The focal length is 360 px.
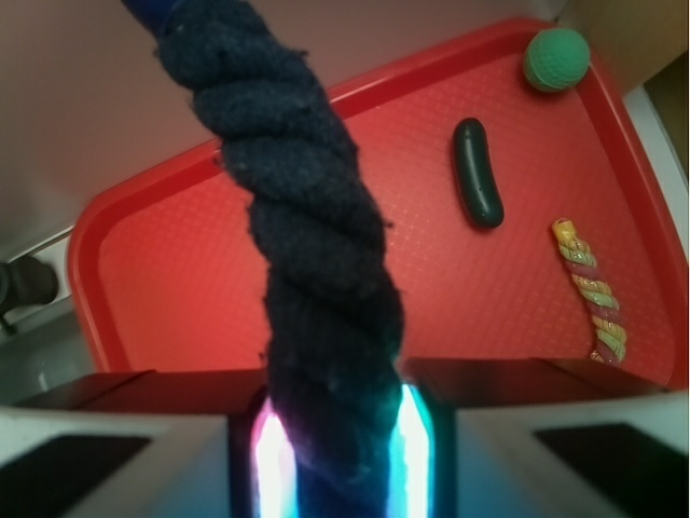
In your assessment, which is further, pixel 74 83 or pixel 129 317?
pixel 129 317

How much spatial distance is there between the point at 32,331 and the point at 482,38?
0.434 meters

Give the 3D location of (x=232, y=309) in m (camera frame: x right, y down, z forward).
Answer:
(-0.072, 0.034, 0.269)

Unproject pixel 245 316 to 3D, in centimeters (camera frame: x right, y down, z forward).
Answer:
(-6.2, 4.0, 26.8)

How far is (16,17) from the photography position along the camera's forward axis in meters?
0.136

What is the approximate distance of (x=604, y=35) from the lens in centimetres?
23.1

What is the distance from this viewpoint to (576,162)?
0.821 ft

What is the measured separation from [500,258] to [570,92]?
140mm

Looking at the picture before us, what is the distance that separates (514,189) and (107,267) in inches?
12.60

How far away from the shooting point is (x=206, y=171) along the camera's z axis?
0.888ft

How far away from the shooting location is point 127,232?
0.280 m

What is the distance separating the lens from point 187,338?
0.272 m

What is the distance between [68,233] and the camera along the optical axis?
0.288m

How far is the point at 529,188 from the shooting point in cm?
25.2

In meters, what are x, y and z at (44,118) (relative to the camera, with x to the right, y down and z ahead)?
(-0.167, -0.086, 0.194)

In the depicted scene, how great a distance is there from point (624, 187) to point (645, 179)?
14mm

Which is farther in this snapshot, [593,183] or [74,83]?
[593,183]

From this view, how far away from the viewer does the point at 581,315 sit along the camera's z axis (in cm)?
24.4

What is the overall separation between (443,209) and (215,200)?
17.3 centimetres

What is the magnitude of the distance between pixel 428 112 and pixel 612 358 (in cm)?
21.6
